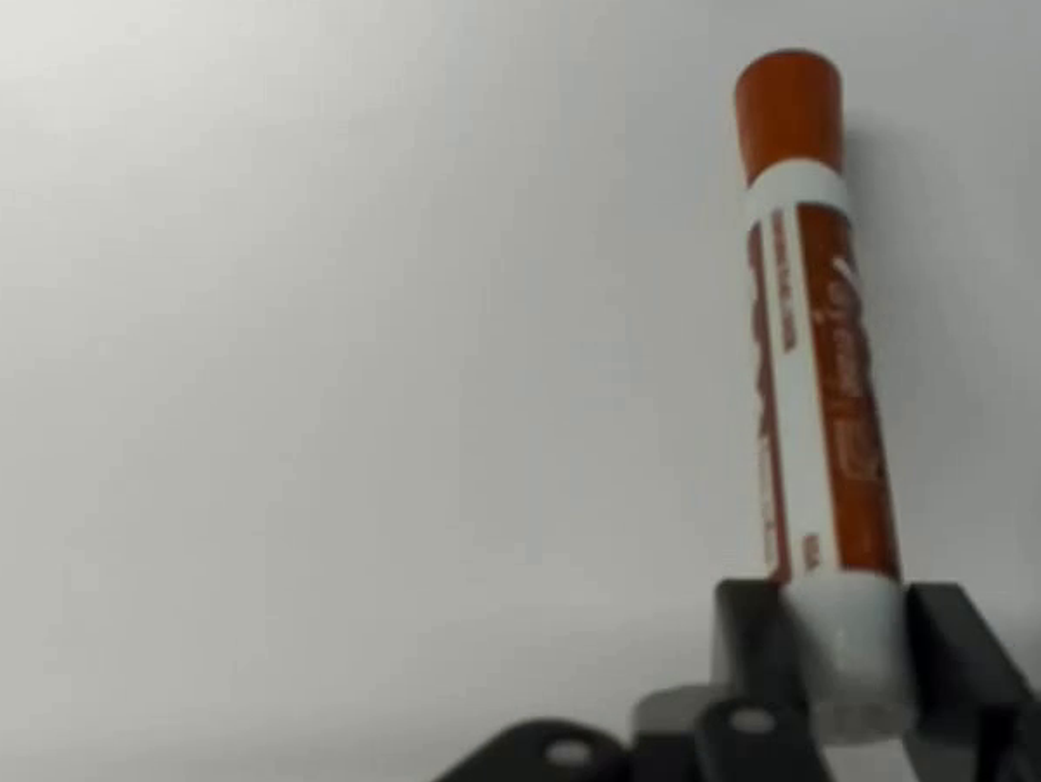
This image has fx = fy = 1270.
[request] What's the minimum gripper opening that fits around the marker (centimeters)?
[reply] 1.6 cm
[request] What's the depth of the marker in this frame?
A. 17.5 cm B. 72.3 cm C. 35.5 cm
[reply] A. 17.5 cm
